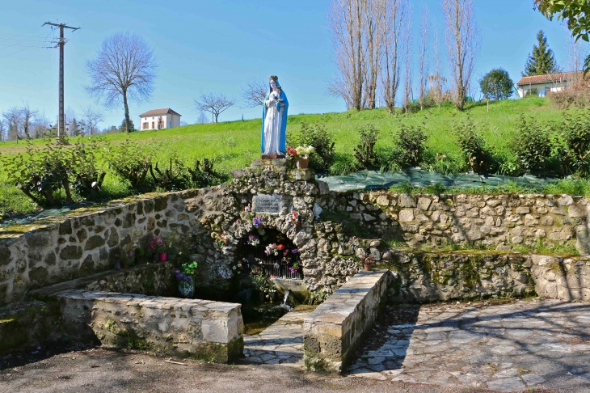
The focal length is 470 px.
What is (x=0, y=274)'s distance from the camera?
586cm

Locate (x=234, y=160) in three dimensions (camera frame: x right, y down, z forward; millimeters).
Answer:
(-1598, -955, 12586)

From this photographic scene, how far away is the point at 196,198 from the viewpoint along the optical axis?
9531 millimetres

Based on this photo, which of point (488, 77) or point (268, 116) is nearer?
point (268, 116)

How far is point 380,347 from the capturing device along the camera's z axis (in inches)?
232

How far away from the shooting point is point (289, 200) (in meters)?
8.88

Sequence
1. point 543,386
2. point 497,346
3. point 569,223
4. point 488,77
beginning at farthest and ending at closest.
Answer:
point 488,77 > point 569,223 > point 497,346 > point 543,386

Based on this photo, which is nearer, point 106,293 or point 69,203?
point 106,293

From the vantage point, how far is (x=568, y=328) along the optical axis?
233 inches

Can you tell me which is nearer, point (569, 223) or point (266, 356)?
point (266, 356)

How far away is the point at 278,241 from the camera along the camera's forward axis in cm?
942

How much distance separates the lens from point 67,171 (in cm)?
929

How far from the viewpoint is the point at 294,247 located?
9.41m

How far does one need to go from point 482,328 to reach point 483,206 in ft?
10.6

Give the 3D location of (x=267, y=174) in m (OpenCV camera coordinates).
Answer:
(-0.51, -0.42, 9.01)

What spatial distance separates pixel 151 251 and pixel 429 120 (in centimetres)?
1061

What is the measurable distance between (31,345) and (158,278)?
2849mm

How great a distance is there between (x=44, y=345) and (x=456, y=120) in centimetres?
1324

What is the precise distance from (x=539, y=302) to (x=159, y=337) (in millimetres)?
5661

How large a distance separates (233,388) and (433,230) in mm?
5741

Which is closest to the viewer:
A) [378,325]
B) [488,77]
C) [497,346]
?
[497,346]

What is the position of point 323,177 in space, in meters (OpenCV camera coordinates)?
(0.66, -0.44, 10.90)

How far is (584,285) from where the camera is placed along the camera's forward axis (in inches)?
284
